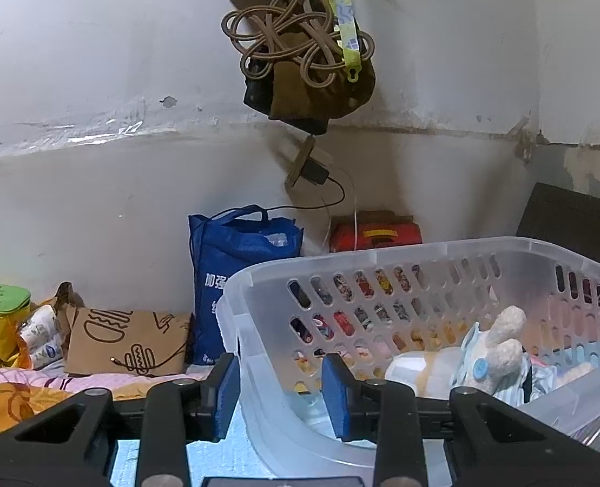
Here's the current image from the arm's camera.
Please give distance of pixel (213,132) from pixel (254,191). Use centimeters. -> 18.3 centimetres
If I'm looking through this camera, how far away is pixel (344,306), in centimeters? -> 28.7 centimetres
Given pixel (164,86) and pixel (503,387), return the one farther from the camera. -> pixel (164,86)
From the camera, how far is pixel (254,191), in centimeters? -> 101.9 centimetres
Range to pixel (213,132), in centimeters? -> 95.4 centimetres
How far from pixel (503,387) is pixel (20,301), in centimeters? -> 102.0 centimetres
Check if pixel (20,301) is closer to camera than pixel (350,227). Write 1 for yes and 0 for no. -> 1
